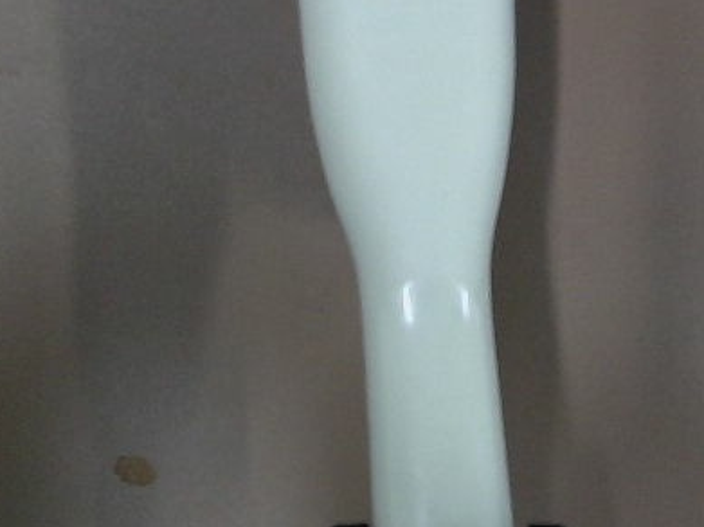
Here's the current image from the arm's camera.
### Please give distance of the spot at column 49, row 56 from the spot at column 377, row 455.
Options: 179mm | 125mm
125mm

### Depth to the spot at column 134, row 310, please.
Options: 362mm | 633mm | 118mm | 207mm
207mm

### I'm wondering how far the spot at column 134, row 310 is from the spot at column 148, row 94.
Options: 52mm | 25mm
52mm

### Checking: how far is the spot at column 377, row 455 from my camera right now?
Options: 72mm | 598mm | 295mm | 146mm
146mm

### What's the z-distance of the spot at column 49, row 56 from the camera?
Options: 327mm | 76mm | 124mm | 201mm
201mm

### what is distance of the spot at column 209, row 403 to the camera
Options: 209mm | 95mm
209mm

